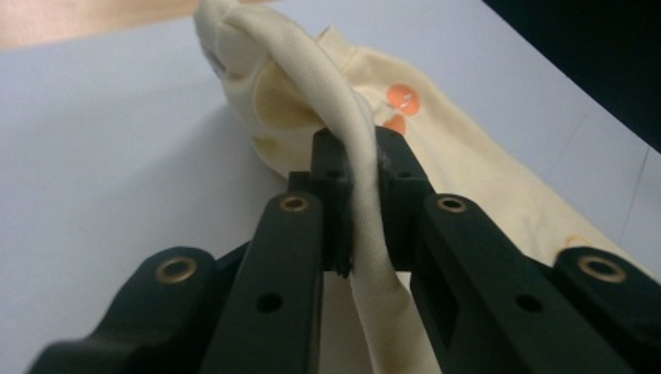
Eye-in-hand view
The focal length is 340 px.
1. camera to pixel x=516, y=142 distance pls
approximately 34.9 cm
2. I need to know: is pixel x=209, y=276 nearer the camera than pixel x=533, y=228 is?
yes
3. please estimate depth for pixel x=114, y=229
approximately 17.0 cm
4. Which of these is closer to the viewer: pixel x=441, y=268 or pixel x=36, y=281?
pixel x=441, y=268
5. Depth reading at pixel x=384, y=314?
approximately 9.5 cm
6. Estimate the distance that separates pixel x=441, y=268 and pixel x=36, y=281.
approximately 17.3 cm
